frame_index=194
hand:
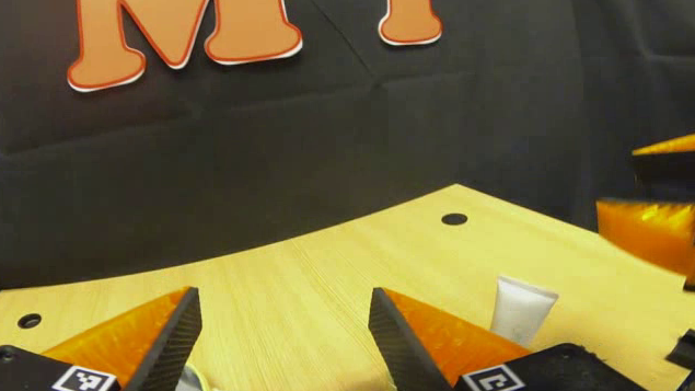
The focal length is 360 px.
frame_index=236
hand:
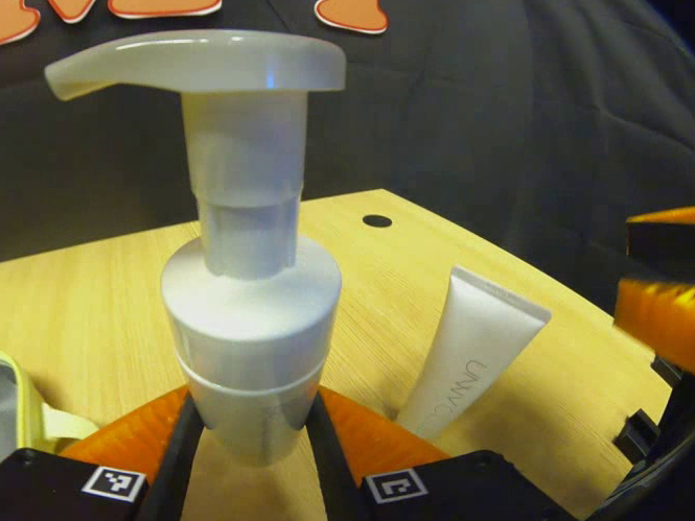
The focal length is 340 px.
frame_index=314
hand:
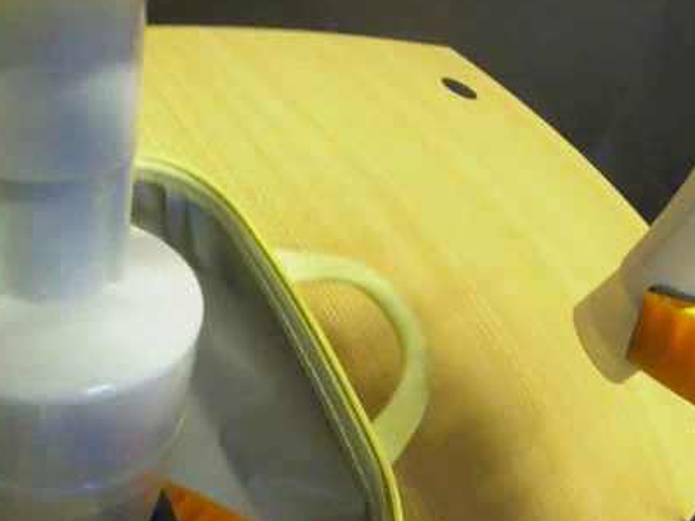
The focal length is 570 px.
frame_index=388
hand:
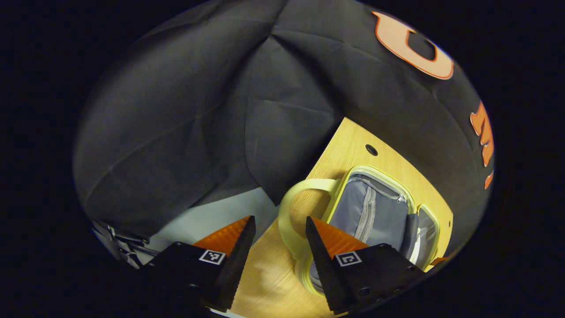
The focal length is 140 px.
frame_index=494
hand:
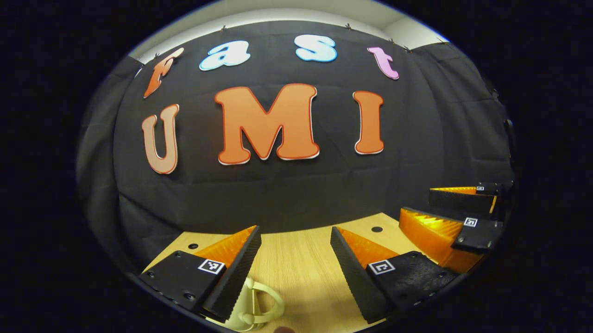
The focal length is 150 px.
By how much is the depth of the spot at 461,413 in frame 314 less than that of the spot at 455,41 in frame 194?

406 mm.

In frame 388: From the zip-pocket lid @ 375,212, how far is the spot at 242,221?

252 mm.

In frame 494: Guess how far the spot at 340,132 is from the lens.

543 mm.

